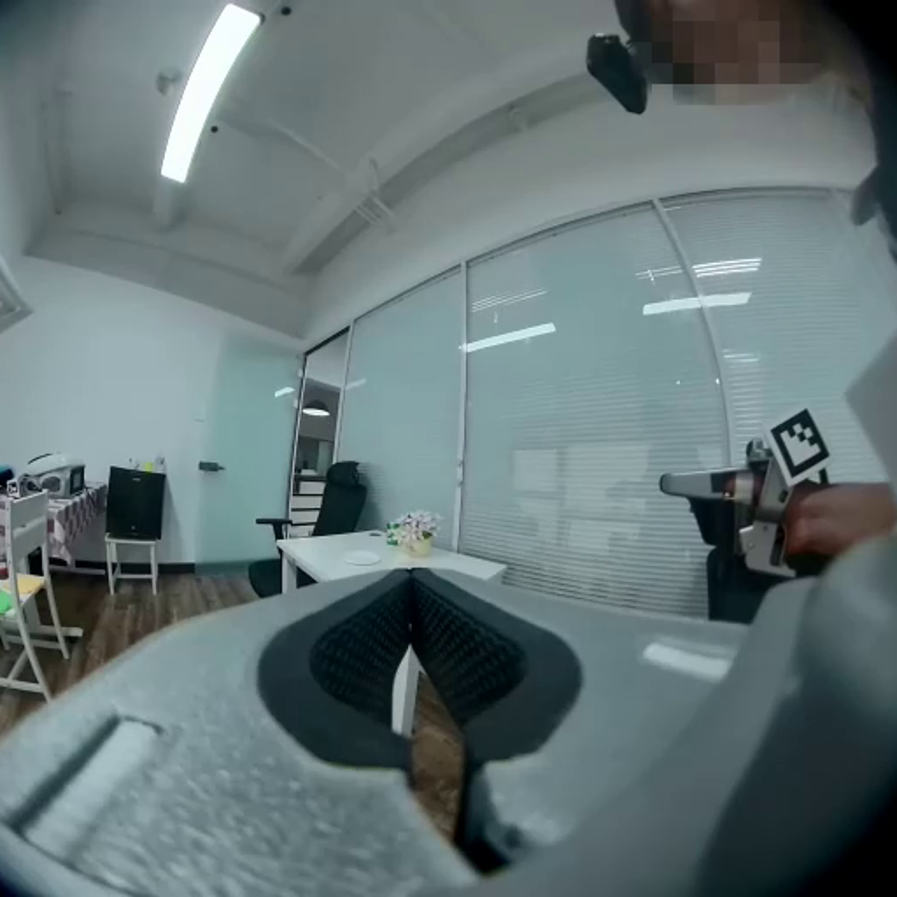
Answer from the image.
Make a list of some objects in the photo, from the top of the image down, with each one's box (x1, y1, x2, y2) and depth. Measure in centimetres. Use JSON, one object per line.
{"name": "black office chair", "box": [249, 461, 368, 597], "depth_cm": 167.8}
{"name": "white table", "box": [277, 533, 506, 736], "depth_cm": 95.8}
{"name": "flower pot", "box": [403, 538, 433, 557], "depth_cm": 109.0}

